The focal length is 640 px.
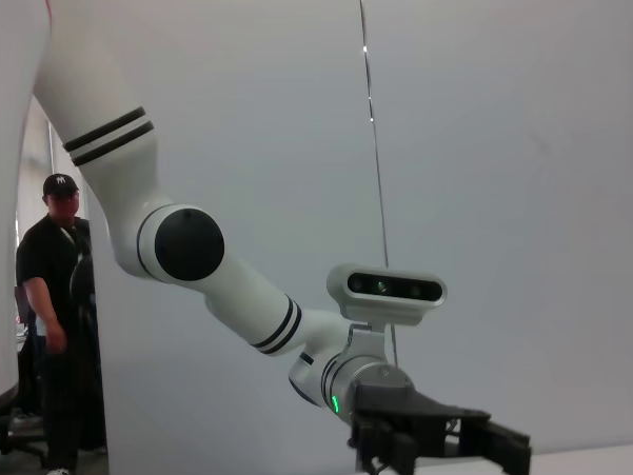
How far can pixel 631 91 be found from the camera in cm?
88.5

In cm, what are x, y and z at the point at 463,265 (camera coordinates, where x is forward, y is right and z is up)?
(89.9, 20.9, -4.0)

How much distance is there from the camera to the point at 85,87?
1.536 ft

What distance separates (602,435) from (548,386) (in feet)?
0.328

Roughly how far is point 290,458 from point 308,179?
40.0 centimetres

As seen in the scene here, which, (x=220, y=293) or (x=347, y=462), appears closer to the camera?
(x=220, y=293)

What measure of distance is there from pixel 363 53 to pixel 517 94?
0.224 m

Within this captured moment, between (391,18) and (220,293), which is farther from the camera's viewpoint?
(391,18)

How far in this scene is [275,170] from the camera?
91.5cm

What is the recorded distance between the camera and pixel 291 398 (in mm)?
919

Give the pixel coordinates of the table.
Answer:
(490,472)

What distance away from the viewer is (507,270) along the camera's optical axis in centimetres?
89.6

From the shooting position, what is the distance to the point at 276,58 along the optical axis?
3.005 feet

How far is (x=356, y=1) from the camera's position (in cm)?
91.2

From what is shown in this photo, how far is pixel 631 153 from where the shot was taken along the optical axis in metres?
0.883

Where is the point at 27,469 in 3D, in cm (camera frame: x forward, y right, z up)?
(241.8, -107.4, -86.4)

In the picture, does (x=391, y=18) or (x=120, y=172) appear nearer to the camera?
(x=120, y=172)

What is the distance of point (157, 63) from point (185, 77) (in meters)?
0.045
